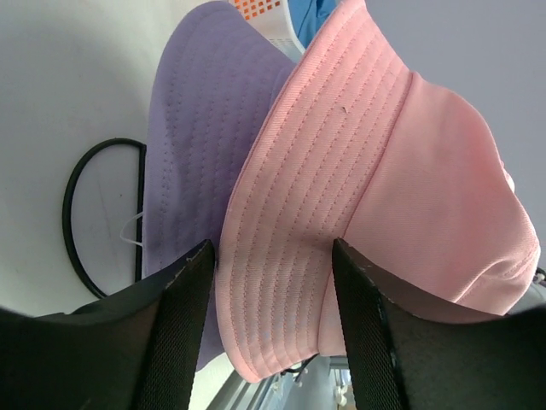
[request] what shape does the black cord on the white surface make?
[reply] it makes a rounded d-shaped loop.
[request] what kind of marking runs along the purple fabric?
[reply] it has rows of stitching running along it.
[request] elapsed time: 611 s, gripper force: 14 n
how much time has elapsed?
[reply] 611 s
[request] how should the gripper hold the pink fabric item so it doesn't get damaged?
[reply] pinch it gently but firmly by the stitched edge, since it's soft and can slip or crease.
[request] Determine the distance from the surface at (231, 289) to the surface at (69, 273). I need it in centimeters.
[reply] 13.9
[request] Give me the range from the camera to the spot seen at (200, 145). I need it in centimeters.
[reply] 14.4
